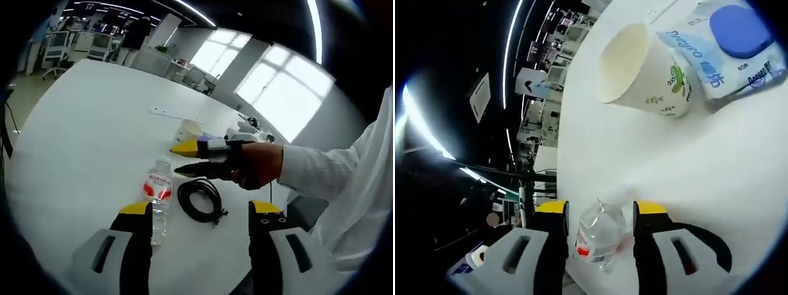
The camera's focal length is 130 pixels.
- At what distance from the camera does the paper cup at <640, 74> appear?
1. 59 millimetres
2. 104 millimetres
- 1
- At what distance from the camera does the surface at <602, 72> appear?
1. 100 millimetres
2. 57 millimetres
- 1
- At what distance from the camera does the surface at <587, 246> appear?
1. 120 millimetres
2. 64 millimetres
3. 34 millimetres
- 1
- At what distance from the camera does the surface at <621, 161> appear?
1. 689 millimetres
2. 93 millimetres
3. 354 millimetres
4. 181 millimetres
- 4
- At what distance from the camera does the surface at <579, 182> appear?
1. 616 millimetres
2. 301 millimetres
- 2
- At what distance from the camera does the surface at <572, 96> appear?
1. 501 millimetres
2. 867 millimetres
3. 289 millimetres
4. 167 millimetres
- 1
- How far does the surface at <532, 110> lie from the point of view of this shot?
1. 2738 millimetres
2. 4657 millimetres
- 2
